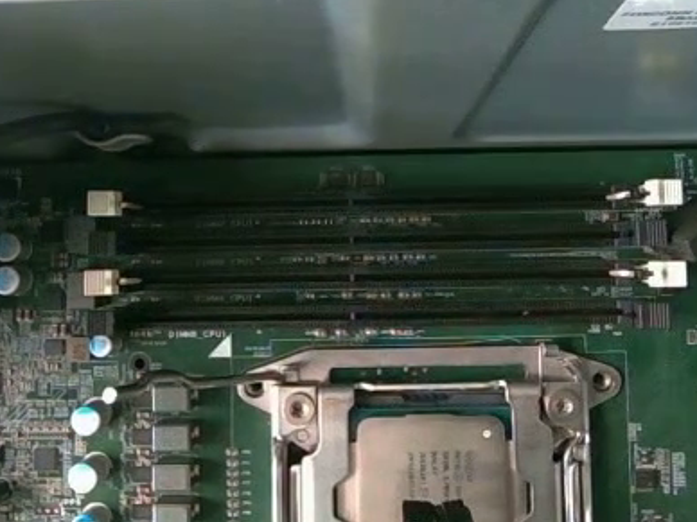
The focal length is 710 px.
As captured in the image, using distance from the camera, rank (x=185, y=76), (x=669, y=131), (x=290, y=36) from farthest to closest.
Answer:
(x=669, y=131)
(x=185, y=76)
(x=290, y=36)

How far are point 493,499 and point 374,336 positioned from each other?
52mm

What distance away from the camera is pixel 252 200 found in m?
0.197

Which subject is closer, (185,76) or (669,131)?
(185,76)

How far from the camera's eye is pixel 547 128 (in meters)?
0.175

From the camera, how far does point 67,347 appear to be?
0.655 ft

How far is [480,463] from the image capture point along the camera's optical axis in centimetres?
18.8

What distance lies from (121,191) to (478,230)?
100 millimetres

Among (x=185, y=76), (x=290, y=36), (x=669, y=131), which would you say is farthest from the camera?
(x=669, y=131)

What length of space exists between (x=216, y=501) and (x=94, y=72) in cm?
12.2

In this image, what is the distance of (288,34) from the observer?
0.364 feet

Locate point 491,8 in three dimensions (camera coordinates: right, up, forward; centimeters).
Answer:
(1.8, 3.2, 8.7)

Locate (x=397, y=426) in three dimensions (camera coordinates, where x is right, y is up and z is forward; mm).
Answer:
(13, -43, 188)

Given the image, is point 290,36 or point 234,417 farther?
point 234,417

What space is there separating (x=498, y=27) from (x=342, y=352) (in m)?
0.118

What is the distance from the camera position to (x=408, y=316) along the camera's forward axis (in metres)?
0.195

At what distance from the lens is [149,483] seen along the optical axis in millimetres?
198

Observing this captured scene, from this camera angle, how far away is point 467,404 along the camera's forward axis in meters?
0.191

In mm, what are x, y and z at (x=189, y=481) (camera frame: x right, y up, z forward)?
(-42, -58, 193)

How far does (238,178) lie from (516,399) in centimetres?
9.6

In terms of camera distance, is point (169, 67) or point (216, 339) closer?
point (169, 67)

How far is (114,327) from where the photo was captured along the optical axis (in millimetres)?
182

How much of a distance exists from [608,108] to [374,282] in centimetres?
7.6
